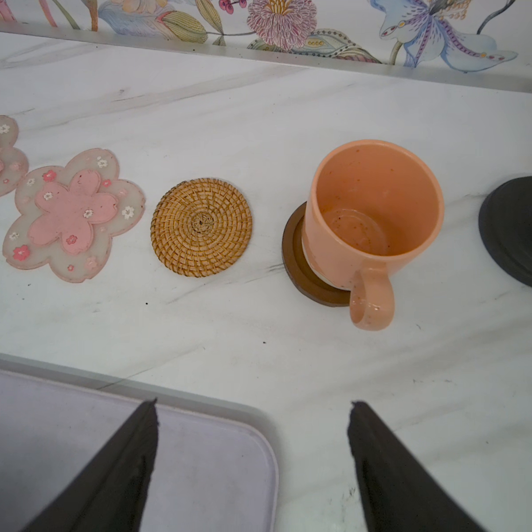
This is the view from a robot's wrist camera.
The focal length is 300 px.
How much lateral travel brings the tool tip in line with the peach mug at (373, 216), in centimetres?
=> 11.3 centimetres to the right
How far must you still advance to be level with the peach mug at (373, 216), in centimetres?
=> 20.7 centimetres
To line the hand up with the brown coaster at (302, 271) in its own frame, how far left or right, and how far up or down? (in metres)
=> 0.045 metres to the right, 0.052 metres down
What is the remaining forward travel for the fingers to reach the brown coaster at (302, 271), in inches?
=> 7.3 inches
